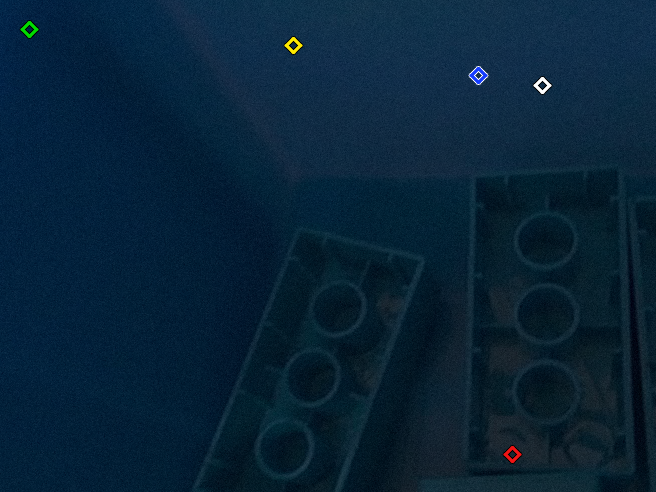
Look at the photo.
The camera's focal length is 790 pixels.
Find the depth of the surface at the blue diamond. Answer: The distance between the lens and the surface at the blue diamond is 16 cm.
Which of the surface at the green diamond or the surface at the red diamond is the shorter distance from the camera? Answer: Of the surface at the green diamond and the surface at the red diamond, the camera is closer to the surface at the green diamond.
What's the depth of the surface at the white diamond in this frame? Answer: From the lens, the surface at the white diamond is about 16 cm away.
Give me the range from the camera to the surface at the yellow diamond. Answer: The distance between the lens and the surface at the yellow diamond is 16 cm.
